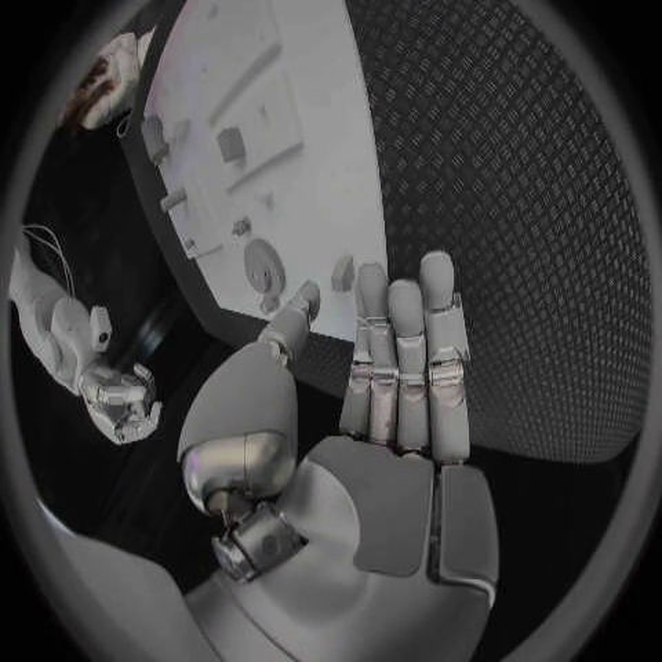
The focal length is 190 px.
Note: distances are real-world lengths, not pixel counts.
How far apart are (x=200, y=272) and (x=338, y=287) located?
1.246 feet

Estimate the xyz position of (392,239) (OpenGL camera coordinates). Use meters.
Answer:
(0.042, 0.055, -0.132)

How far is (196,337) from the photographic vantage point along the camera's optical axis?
1.105 m

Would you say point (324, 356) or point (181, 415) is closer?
point (324, 356)

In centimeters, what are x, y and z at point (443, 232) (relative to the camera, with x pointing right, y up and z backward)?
(7.3, 5.4, -10.9)

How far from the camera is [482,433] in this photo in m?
0.198

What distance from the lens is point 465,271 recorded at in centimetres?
11.3

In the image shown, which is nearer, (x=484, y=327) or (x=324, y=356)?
(x=484, y=327)

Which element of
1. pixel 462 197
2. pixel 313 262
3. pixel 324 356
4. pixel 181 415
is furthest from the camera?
pixel 181 415

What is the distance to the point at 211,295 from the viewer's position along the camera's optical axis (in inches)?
15.43

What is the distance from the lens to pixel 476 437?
20.8 centimetres

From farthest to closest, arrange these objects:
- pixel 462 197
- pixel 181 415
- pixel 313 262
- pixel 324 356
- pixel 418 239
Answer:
1. pixel 181 415
2. pixel 324 356
3. pixel 313 262
4. pixel 418 239
5. pixel 462 197

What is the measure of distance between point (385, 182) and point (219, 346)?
1216 mm

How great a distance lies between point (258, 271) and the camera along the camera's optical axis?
200 millimetres

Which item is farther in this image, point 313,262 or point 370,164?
point 313,262

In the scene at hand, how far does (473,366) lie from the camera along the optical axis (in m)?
0.153

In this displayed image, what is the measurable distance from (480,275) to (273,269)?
19.2cm

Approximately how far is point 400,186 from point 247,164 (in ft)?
0.439

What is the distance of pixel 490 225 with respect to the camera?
3.44 inches

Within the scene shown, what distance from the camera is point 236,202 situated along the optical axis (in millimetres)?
175

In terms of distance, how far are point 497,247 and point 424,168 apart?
63mm

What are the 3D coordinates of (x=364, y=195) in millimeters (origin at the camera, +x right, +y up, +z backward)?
(21, 78, -121)

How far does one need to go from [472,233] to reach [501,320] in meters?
0.063
